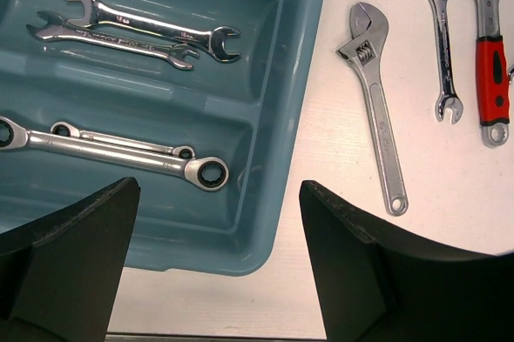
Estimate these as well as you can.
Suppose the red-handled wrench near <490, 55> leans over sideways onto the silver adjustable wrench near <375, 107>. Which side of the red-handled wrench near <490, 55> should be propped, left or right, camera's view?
left
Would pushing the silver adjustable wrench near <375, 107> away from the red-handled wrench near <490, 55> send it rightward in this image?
no
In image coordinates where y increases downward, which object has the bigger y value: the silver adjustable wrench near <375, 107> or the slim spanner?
the silver adjustable wrench
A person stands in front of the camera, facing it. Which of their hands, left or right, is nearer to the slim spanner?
left
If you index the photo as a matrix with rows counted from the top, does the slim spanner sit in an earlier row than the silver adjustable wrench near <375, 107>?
yes
